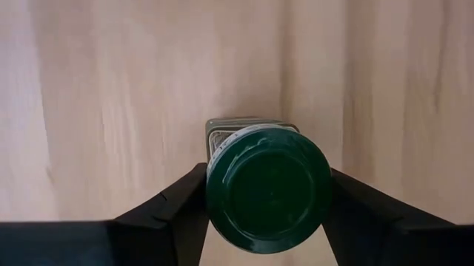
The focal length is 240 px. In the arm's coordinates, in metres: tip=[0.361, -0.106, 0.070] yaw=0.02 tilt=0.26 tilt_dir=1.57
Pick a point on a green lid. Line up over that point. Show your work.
Green lid: at (268, 196)
Spot straight below the gripper: (261, 177)
Gap right in the picture: about 0.000 m
Gap up in the picture: about 0.001 m
Picture right, in the arm's axes = (cos(yaw), sin(yaw)) = (cos(0.02), sin(0.02)) = (1.000, 0.020)
Picture up, in the arm's axes = (-sin(yaw), cos(yaw)) = (-0.020, 1.000)
Move = gap right * picture right + gap up * picture up = 0.000 * (1.000, 0.020) + 0.001 * (-0.020, 1.000) = (0.000, 0.001) m
Target = tip + move = (0.361, -0.106) + (0.000, 0.001) = (0.361, -0.105) m
Distance to move = sqrt(0.000^2 + 0.001^2) = 0.001 m
Lined up before moving (within 0.02 m)? 0.001 < 0.02, so yes
